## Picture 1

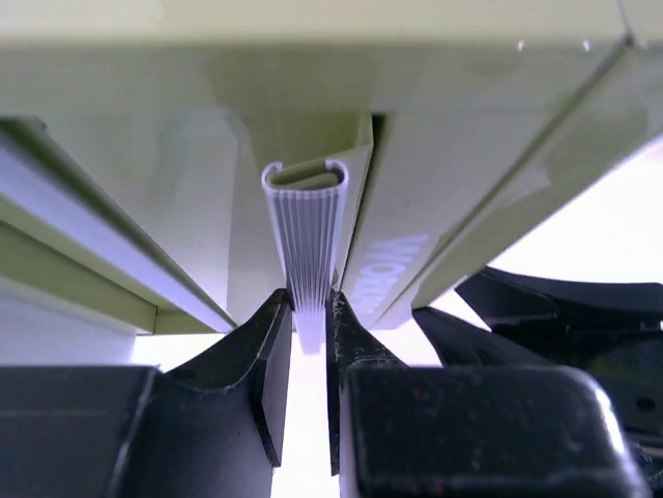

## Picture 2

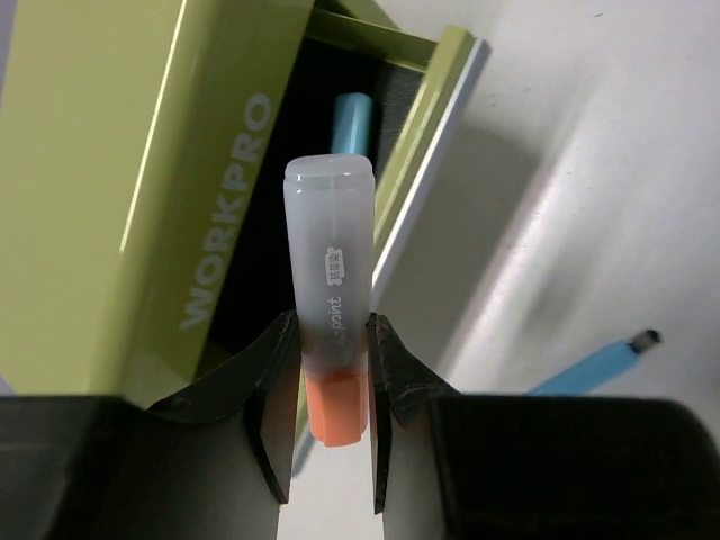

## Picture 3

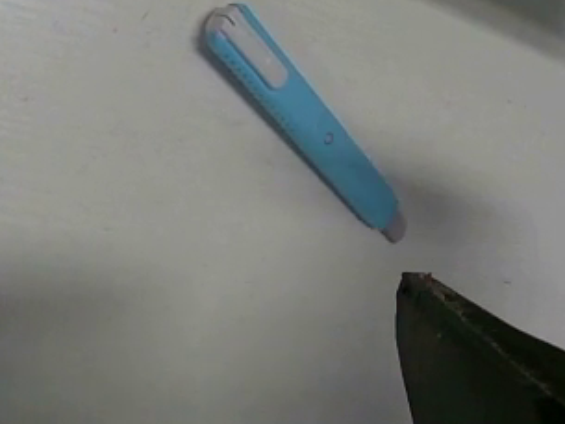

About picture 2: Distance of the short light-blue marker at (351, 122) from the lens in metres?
About 0.253 meters.
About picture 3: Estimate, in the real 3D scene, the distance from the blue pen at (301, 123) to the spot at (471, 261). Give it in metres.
They're about 0.145 meters apart.
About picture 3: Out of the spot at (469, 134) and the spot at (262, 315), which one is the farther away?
The spot at (469, 134) is more distant.
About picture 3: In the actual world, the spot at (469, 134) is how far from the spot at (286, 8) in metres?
I get 0.125 meters.
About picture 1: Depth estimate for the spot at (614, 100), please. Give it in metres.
Estimated at 0.064 meters.
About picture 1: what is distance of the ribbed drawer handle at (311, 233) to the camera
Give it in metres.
Maybe 0.096 meters.
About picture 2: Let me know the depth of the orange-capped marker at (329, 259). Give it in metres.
Estimated at 0.116 meters.
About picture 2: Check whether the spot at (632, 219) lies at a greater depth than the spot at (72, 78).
yes
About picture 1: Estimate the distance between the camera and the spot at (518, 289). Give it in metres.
It's about 0.239 meters away.
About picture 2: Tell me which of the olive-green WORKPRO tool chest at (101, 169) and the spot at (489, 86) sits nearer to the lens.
Going with the olive-green WORKPRO tool chest at (101, 169).
